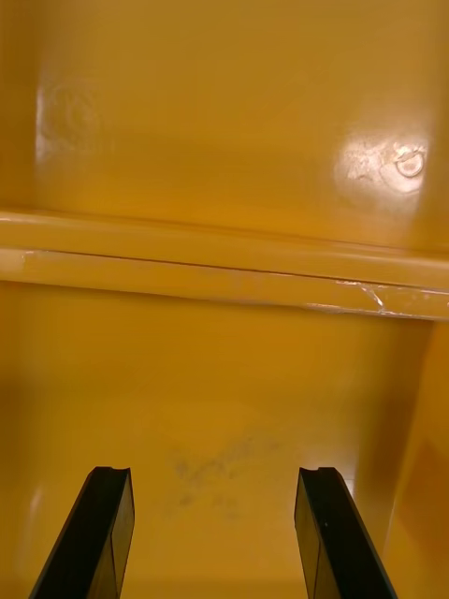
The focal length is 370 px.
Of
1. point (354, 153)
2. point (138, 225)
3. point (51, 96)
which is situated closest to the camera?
point (138, 225)

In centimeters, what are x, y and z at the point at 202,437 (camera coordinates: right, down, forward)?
(-1.0, 9.6, 25.7)

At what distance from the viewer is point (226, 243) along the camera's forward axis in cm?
17.2

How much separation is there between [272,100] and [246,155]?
36 mm

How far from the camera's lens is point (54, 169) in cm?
21.8

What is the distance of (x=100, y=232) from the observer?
16.6cm

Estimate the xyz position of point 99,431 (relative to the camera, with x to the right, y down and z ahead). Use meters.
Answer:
(-0.079, 0.090, 0.249)

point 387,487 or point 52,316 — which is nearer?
point 52,316

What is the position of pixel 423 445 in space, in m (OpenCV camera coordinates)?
(0.147, 0.104, 0.260)

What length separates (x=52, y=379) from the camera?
0.240 meters

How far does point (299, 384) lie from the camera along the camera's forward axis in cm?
25.7

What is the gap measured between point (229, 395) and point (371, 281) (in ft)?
0.406

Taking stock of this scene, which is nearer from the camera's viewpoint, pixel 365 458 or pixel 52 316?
pixel 52 316

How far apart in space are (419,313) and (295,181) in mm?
108

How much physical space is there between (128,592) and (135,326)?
0.205 m

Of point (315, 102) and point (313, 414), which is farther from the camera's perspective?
point (313, 414)

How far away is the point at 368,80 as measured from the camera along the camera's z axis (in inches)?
8.87

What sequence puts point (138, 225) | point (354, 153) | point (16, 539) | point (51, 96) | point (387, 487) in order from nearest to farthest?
point (138, 225) < point (51, 96) < point (354, 153) < point (16, 539) < point (387, 487)

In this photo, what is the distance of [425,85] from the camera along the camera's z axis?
0.753ft

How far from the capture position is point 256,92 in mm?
221

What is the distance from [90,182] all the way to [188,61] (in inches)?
3.60

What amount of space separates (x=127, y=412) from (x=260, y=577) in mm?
170

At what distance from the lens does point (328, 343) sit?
254mm
